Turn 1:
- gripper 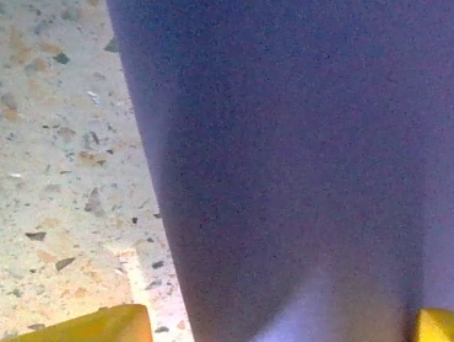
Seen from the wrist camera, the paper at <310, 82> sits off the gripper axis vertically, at 5 cm up.
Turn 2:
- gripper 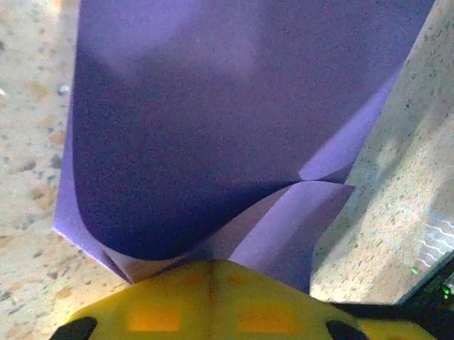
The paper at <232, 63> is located 6 cm from the end effector's fingertips.
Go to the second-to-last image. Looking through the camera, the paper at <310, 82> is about 8 cm away.
